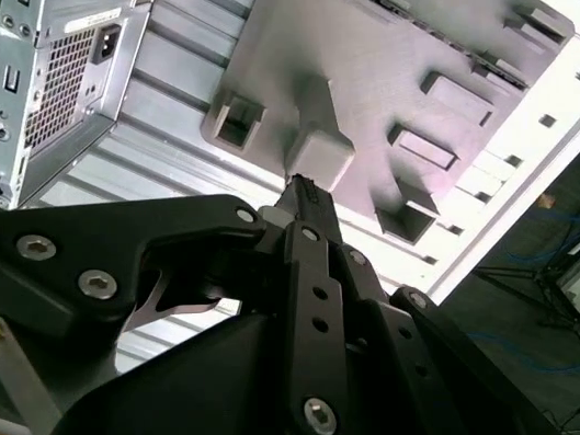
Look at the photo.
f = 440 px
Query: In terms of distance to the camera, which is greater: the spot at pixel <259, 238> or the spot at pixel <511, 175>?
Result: the spot at pixel <511, 175>
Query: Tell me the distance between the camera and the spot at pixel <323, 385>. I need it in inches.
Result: ~2.8 inches
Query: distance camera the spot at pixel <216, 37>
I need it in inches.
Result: ~13.1 inches
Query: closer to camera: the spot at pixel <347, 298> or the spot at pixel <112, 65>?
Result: the spot at pixel <347, 298>
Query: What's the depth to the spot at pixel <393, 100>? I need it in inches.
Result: ~13.7 inches
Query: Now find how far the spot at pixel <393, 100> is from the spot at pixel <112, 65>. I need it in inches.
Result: ~8.6 inches
